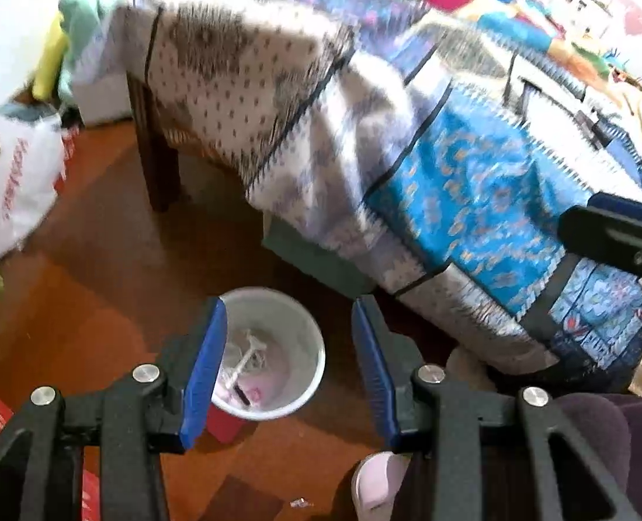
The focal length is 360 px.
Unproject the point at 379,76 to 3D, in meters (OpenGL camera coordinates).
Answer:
(0.058, 0.172, -0.305)

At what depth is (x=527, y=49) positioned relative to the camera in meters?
0.549

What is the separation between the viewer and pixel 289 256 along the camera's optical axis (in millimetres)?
709

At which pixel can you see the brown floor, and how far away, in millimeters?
[104,283], 598 millimeters

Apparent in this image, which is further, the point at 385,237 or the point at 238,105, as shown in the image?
the point at 385,237

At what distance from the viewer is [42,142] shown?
52.1 centimetres

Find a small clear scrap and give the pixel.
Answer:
(300, 503)

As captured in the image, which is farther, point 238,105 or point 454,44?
point 454,44

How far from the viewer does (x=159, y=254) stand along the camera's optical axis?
25.81 inches

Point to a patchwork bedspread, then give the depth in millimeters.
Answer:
(467, 167), 344 millimeters

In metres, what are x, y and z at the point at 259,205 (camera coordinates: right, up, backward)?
(-0.063, 0.056, -0.360)

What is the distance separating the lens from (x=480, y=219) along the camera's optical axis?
1.163 feet

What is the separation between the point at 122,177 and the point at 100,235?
0.496ft

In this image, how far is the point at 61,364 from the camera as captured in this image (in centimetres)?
51.1

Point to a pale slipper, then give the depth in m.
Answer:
(376, 488), 0.500 m

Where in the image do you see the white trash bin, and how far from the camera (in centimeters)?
[291, 307], 49.5 centimeters

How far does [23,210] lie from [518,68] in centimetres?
96.1

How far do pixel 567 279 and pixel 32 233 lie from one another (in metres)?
0.941

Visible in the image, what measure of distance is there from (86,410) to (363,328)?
81 millimetres

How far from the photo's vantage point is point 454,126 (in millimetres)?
342

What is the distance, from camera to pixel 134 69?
35.2cm

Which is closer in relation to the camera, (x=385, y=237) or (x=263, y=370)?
(x=385, y=237)
